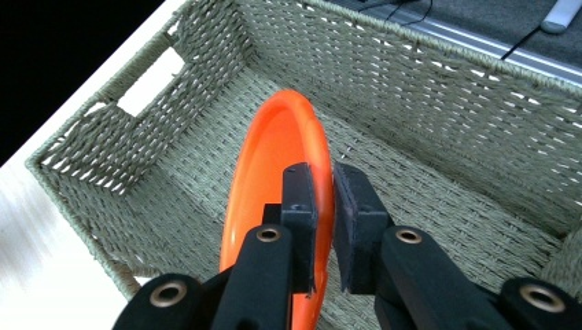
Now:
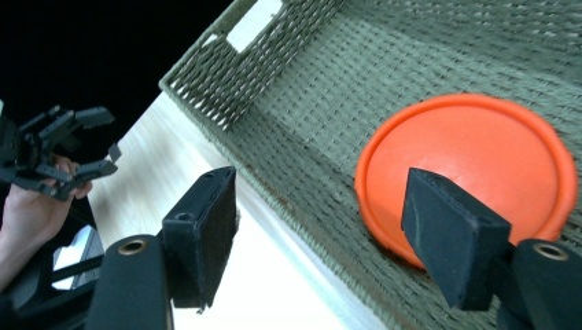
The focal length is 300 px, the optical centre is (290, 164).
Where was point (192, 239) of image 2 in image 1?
on the gripper
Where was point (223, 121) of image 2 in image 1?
[118, 186]
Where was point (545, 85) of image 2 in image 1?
[427, 177]
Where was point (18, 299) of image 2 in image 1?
out of view
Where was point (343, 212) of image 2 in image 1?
hidden
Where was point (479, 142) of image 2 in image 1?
hidden
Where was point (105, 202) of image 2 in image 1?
out of view
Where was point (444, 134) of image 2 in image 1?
hidden
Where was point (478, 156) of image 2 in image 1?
hidden
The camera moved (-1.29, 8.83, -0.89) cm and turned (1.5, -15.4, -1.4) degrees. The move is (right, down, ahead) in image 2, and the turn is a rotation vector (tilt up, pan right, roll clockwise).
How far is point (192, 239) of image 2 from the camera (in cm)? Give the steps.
Same point in image 1: it moves with the camera, so can't triangulate
Depth by eye ≈ 6.8 cm
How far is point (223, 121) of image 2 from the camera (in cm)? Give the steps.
Same point in image 1: (118, 186)
Lens distortion: small
Without the rotation = (118, 186) rotated by (-1.5, 15.4, 1.4) degrees = (212, 188)
Disparity in y = 188 − 121 = 67 px
Pixels from centre = 188 − 164 = 24 px
Depth = (focal length × move down − pixels from centre × move ahead) ÷ disparity = (300 × 8.83 − 24 × (-0.89)) ÷ 67 = (2649 − (-21.36)) ÷ 67 = 2670.36 ÷ 67 = 39.9 cm
